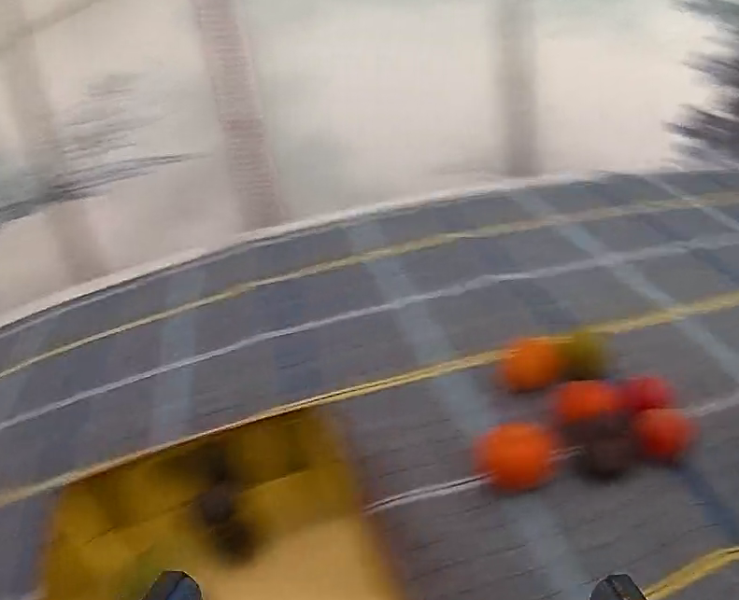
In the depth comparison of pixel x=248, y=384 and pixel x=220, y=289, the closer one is pixel x=248, y=384.
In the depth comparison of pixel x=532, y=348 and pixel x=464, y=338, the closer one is pixel x=532, y=348.
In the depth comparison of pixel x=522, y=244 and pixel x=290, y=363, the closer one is pixel x=290, y=363.
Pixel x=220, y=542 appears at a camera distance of 0.297 m.
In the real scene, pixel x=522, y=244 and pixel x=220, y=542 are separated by 0.412 m, point to point.
